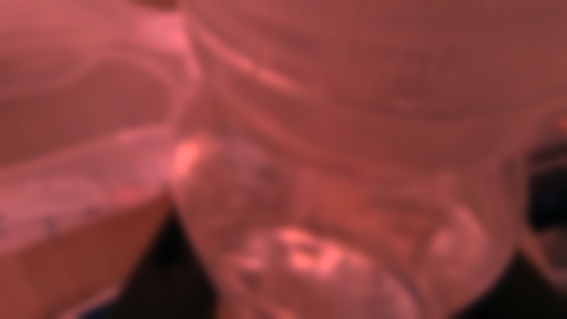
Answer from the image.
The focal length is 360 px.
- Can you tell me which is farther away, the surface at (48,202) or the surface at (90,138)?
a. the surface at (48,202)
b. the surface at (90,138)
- b.
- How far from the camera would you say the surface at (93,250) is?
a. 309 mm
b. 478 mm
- a.
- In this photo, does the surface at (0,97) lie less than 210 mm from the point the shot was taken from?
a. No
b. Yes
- a.
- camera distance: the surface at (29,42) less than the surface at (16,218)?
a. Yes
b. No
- b.
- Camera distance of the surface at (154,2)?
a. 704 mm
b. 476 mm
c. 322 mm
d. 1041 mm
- b.
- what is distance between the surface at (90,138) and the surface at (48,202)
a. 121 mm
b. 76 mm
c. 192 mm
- a.
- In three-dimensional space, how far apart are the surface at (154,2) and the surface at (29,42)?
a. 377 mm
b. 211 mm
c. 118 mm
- b.
